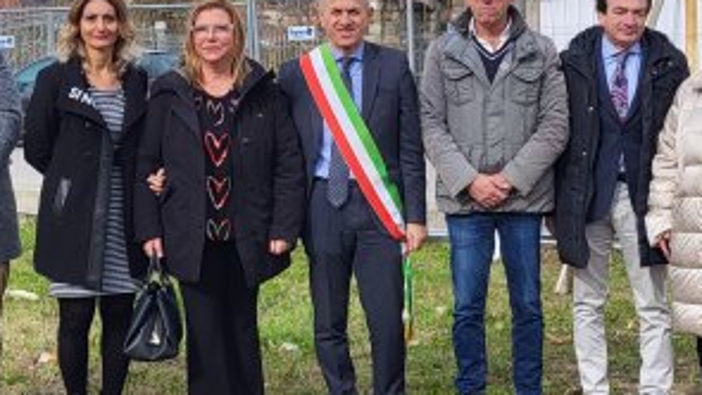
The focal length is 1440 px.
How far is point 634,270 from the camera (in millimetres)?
6201

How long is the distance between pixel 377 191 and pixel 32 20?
494 inches

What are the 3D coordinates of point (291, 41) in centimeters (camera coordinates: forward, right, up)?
(1454, -60, 158)

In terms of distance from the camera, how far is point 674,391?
7247 millimetres

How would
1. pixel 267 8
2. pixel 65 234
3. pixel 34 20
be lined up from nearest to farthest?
pixel 65 234, pixel 267 8, pixel 34 20

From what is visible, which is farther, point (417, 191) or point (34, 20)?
point (34, 20)

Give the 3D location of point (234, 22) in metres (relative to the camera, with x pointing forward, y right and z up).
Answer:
(6.15, -0.50, 0.75)

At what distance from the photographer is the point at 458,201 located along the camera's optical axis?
6222 millimetres

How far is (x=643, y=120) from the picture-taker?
20.0ft

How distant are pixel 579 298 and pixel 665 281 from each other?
1.27 feet

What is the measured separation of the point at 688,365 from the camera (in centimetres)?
777

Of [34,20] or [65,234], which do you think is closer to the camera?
[65,234]

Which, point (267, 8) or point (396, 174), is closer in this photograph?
point (396, 174)

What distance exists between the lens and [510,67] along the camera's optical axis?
6127mm

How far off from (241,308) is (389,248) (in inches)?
27.6

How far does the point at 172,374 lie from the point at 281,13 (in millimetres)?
7773

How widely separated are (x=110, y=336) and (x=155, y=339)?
31 centimetres

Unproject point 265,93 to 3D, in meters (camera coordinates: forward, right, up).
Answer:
(6.18, -0.37, 0.44)

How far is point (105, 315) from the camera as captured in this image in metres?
6.30

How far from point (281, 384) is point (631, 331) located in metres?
2.29

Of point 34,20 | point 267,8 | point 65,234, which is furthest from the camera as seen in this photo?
point 34,20

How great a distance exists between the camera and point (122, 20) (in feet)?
20.2

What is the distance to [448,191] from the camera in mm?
6242
